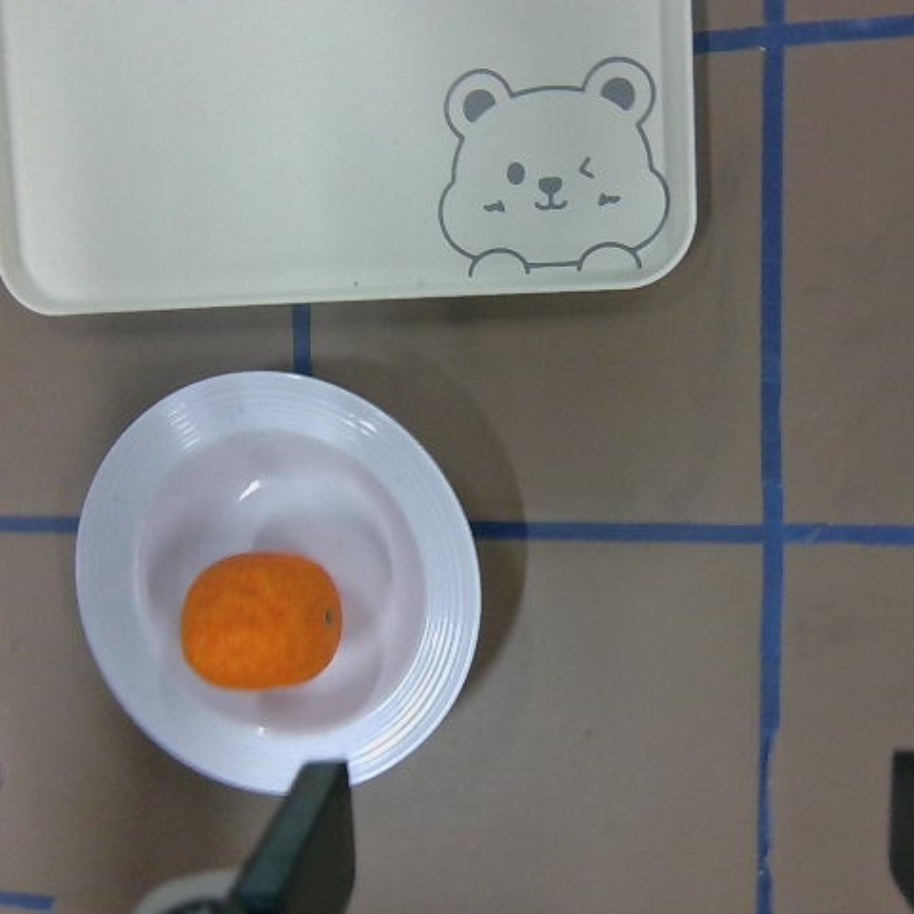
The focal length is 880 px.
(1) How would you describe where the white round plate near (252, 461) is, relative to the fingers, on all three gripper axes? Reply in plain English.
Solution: 0.171 m to the left, 0.025 m up and 0.307 m forward in the hand's frame.
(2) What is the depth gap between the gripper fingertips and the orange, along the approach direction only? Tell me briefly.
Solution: Roughly 0.255 m ahead of the tips.
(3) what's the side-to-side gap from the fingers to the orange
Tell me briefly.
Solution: 0.151 m to the left, more or less.
